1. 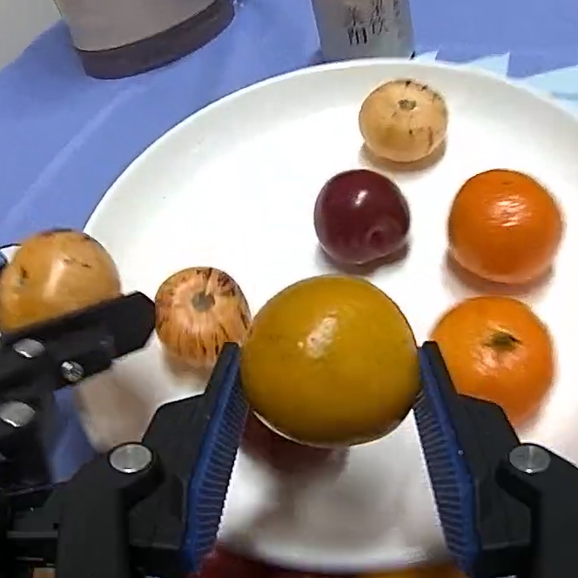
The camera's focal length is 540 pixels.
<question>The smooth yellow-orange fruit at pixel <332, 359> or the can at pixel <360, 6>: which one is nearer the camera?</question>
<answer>the smooth yellow-orange fruit</answer>
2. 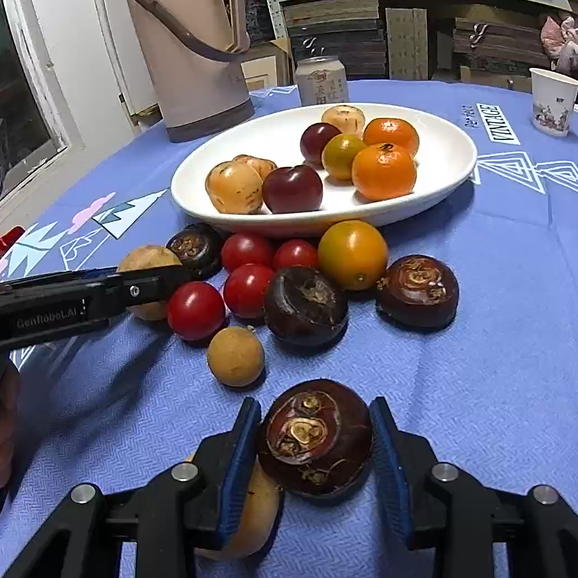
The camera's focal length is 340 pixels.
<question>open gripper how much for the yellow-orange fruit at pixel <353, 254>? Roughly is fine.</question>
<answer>~36 mm</answer>
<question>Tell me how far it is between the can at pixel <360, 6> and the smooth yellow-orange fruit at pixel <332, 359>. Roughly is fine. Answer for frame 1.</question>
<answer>~269 mm</answer>
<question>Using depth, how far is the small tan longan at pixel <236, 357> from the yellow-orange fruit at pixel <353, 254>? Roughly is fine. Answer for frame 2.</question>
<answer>~75 mm</answer>
